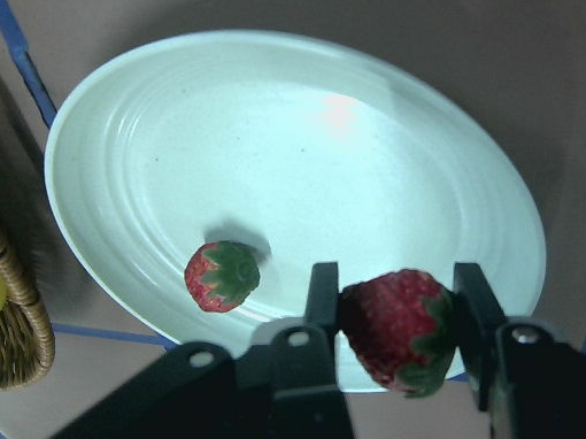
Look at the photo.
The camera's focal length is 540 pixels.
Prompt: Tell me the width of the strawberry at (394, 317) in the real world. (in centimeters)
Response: Approx. 2.7 cm

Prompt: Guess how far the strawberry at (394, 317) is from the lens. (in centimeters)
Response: Approx. 13.1 cm

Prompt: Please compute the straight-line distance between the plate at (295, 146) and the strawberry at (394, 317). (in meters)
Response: Approx. 0.091 m

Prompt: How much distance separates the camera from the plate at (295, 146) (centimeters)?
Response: Approx. 20.4 cm

